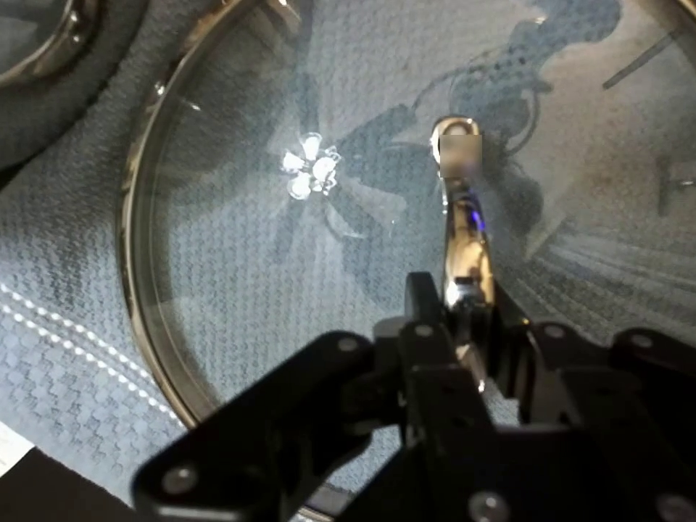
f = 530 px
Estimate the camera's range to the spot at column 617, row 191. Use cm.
Approximately 21.6 cm.
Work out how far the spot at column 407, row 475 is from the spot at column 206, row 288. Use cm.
It's about 16.7 cm.
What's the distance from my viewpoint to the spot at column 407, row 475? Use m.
Approximately 0.085 m.
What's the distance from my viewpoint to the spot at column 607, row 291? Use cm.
Approximately 22.5 cm.
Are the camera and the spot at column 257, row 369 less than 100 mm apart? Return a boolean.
False
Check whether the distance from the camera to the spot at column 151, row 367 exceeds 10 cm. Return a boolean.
True
